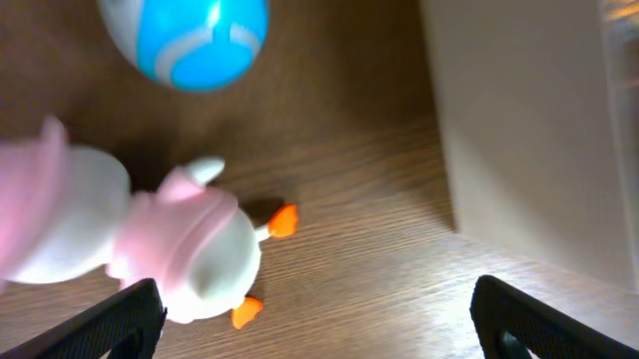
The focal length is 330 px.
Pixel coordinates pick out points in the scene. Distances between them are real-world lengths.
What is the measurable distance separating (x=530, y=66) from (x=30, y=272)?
0.621 ft

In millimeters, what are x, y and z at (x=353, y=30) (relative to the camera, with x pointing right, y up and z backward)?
(18, 80, -173)

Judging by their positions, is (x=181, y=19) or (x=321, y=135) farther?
(x=321, y=135)

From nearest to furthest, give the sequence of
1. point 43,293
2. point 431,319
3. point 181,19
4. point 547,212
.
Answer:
point 181,19, point 547,212, point 43,293, point 431,319

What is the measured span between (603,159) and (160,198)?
0.154 m

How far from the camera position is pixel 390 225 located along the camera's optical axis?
0.181 meters

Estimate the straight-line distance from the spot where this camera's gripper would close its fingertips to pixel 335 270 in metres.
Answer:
0.083

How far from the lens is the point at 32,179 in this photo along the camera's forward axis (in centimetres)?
10.2

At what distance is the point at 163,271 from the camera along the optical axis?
114mm

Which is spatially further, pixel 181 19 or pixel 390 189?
pixel 390 189

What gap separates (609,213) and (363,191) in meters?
0.102

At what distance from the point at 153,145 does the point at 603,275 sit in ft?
0.621

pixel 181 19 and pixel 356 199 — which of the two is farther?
pixel 356 199

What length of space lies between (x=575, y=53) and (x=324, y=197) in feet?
0.386

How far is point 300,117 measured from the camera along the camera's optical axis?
16.9 centimetres

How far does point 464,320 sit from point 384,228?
0.078 meters

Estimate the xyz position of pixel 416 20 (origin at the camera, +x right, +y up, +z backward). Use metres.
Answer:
(0.054, 0.090, -0.180)

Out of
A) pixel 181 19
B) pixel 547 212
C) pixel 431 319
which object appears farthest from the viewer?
pixel 431 319

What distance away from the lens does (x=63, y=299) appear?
0.150m

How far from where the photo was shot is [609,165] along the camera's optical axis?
100 mm

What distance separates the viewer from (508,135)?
0.451 feet

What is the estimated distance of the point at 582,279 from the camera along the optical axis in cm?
21.1

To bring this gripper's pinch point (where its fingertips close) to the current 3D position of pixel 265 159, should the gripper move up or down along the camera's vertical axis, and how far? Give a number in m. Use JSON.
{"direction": "up", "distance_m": 0.045}

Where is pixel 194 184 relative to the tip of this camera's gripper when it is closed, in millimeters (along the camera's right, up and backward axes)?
(-49, 32, -33)

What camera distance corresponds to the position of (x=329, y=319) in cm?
17.7

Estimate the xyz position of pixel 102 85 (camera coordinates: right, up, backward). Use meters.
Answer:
(-0.102, 0.045, -0.150)

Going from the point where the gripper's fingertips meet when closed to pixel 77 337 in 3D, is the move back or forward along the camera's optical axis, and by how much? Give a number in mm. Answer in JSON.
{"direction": "back", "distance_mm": 32}
